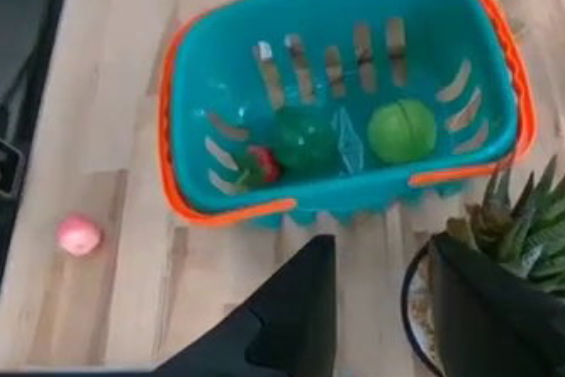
To move the green ball at (x=402, y=129) away from the middle of the image, do I slide it left or right?
Right
Suppose the green ball at (x=402, y=129) slid a tiny bit right within the picture. Would its on-screen distance from the pink ball at (x=78, y=231) grow?
Yes
If air were blown at the pink ball at (x=78, y=231) from the outside inward toward the photo's middle, which way would the pink ball at (x=78, y=231) be pushed, right or left?
Right
